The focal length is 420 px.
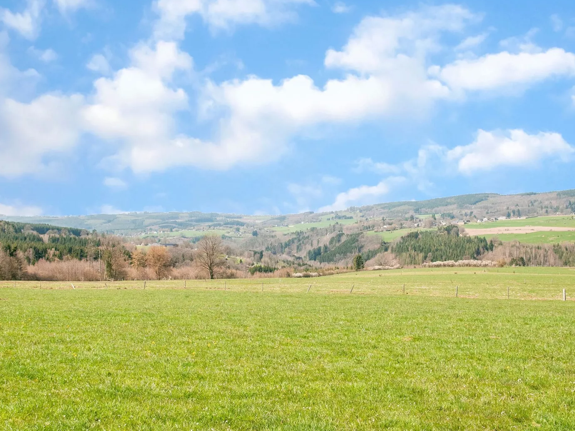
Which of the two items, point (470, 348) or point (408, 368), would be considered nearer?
point (408, 368)

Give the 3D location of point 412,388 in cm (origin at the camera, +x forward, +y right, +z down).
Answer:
(1268, 376, 522)

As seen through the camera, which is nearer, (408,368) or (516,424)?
(516,424)

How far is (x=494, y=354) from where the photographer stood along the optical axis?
17472 millimetres

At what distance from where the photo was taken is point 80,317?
26.4 meters

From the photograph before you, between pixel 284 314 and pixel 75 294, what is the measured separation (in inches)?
1292

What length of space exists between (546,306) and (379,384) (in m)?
36.2

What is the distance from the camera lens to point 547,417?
402 inches

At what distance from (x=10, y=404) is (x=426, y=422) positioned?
10175 millimetres

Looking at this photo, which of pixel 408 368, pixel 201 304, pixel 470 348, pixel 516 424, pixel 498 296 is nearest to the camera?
pixel 516 424

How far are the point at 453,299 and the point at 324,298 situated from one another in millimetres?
15162

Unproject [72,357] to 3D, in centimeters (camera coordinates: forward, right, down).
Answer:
(1522, -798, 529)

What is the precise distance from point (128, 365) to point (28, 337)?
7.65m

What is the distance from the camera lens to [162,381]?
12624 millimetres

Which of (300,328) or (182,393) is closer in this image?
(182,393)

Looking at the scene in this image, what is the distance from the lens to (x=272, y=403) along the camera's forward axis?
11.1 metres

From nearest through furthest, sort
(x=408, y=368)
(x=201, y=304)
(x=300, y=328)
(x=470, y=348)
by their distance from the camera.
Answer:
(x=408, y=368)
(x=470, y=348)
(x=300, y=328)
(x=201, y=304)

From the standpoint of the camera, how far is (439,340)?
67.6 ft

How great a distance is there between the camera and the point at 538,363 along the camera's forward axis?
621 inches

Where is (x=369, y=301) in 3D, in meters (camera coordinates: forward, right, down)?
(44.00, 8.58, 9.12)

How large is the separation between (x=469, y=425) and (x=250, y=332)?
1408cm

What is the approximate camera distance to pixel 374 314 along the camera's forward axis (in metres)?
31.1

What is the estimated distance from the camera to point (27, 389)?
11404mm
